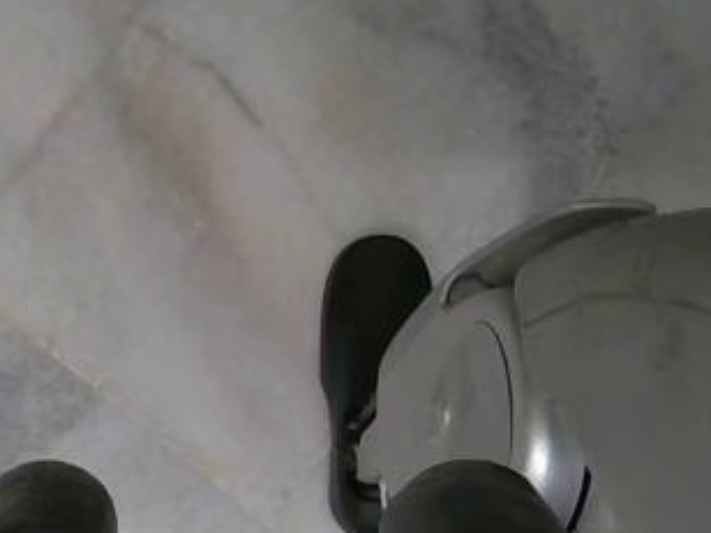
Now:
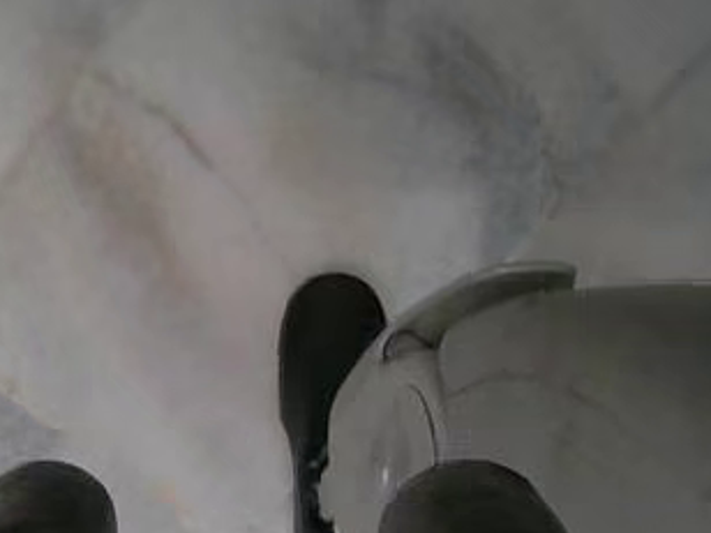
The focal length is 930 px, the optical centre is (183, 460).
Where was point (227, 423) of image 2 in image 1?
[265, 384]
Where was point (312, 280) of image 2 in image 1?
[357, 241]
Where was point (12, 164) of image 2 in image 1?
[58, 117]
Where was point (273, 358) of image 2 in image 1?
[314, 320]
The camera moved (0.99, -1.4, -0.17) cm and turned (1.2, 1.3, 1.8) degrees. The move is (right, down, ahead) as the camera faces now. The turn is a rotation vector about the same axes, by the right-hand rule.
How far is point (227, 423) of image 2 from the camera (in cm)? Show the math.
Same point in image 1: (265, 384)
Lens distortion: small
Corrected for the turn = (265, 384) rotated by (-1.2, -1.3, -1.8) degrees = (242, 401)
Disparity in y = 401 - 423 = -22 px
Pixels from centre = 401 - 460 = -59 px
Depth = (focal length * move down - pixels from centre * move ahead) / disparity = (930 * (-1.4) - (-59) * (-0.17)) / (-22) = (-1302 - 10.03) / (-22) = -1312.03 / (-22) = 59.6 cm
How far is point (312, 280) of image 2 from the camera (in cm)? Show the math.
Same point in image 1: (357, 241)
Lens distortion: small
Corrected for the turn = (357, 241) rotated by (-1.2, -1.3, -1.8) degrees = (328, 257)
Disparity in y = 257 - 280 = -23 px
Pixels from centre = 257 - 460 = -203 px
Depth = (focal length * move down - pixels from centre * move ahead) / disparity = (930 * (-1.4) - (-203) * (-0.17)) / (-23) = (-1302 - 34.51) / (-23) = -1336.51 / (-23) = 58.1 cm
